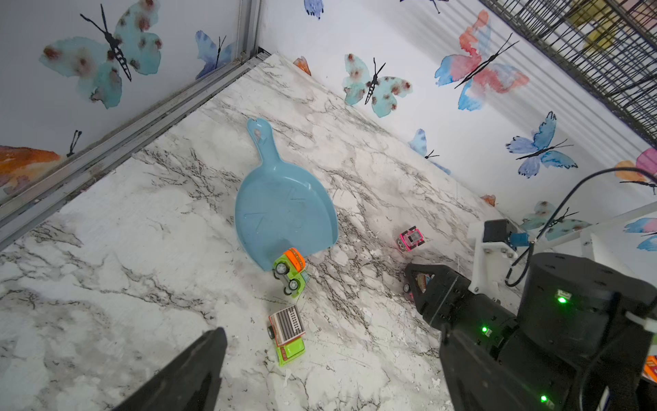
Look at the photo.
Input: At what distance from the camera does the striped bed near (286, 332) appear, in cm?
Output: 22.9 cm.
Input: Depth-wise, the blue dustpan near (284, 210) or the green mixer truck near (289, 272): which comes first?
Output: The green mixer truck.
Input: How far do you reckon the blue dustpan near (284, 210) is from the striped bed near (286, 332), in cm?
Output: 15.4 cm.
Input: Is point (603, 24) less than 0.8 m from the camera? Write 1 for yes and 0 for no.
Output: 1
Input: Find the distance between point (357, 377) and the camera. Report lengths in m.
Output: 0.271 m.
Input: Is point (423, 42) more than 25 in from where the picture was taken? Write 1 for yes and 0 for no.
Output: 0
